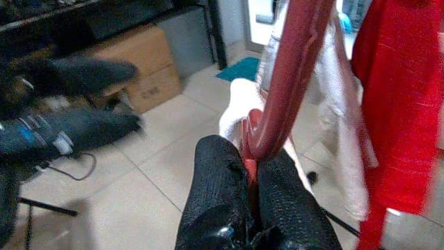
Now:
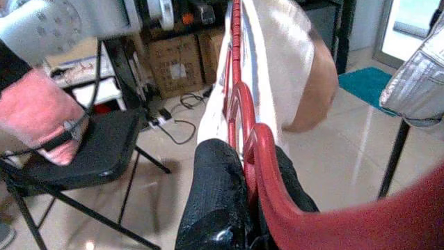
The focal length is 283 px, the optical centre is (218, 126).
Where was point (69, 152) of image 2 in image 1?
out of view
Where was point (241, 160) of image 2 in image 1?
on the gripper
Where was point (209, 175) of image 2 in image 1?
on the gripper
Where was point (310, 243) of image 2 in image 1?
on the gripper
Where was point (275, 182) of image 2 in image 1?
moved
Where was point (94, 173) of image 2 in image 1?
out of view
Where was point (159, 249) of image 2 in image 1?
out of view
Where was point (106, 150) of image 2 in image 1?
out of view
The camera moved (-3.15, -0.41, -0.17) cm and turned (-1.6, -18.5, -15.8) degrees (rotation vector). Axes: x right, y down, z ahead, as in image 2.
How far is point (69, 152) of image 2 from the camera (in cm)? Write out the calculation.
In image 1: out of view, so can't triangulate
Estimated depth ≈ 88.8 cm
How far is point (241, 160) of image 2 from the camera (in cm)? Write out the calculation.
In image 1: it moves with the camera, so can't triangulate
Estimated depth ≈ 8.5 cm
